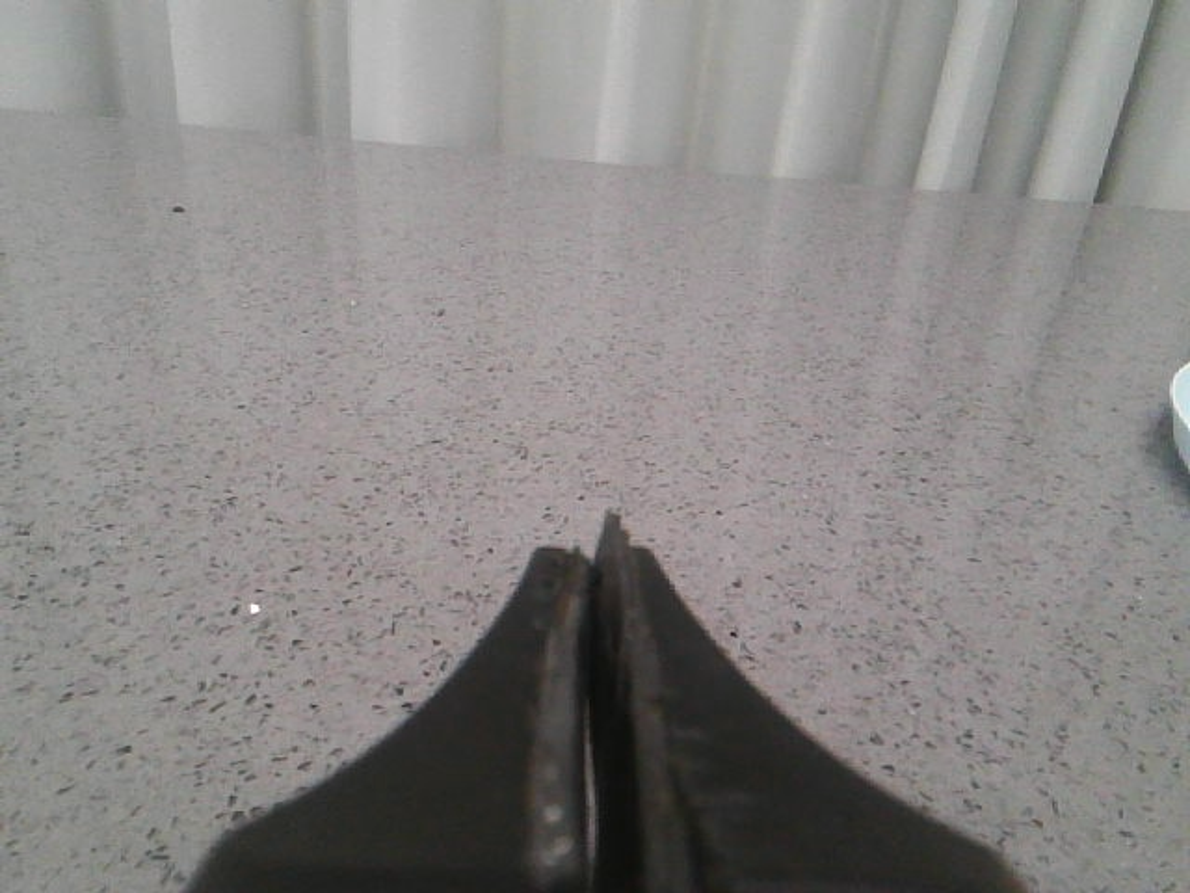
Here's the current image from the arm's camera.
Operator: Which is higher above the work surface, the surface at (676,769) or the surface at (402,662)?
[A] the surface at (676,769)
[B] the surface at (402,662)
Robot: A
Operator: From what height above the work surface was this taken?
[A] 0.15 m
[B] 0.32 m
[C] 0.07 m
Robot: A
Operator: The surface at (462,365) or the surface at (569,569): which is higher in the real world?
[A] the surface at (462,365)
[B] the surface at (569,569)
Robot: B
